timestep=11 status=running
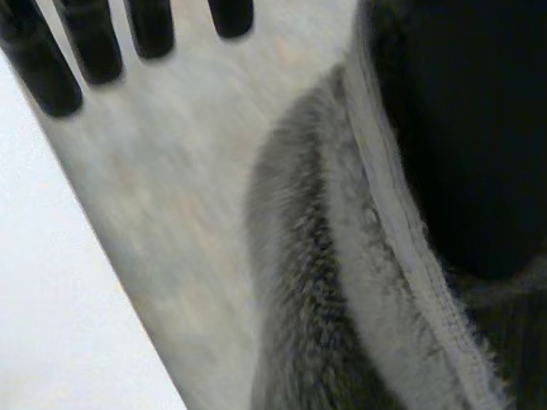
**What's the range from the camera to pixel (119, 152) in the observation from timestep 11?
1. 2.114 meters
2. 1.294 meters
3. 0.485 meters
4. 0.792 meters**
3

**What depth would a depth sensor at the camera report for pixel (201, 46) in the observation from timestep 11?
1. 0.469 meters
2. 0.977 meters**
1

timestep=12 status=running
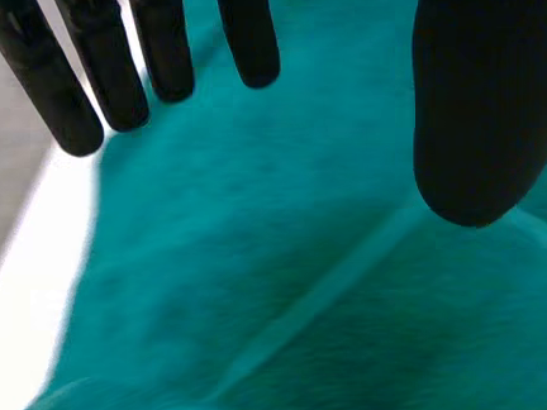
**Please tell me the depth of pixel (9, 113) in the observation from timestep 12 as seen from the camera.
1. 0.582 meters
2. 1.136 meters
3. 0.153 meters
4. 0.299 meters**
1

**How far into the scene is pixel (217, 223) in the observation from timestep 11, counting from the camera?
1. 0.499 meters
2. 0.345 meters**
1

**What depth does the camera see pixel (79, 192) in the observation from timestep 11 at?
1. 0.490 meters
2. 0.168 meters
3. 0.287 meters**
1

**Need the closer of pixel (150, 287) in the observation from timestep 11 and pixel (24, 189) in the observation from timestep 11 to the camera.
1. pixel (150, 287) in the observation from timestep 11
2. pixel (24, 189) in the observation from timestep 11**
2

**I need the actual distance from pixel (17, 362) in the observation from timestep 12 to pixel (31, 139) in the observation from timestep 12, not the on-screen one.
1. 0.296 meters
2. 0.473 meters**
1

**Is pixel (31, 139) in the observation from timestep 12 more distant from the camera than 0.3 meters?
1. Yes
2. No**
1

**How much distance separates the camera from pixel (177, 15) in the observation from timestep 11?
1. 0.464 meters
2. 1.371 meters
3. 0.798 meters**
1

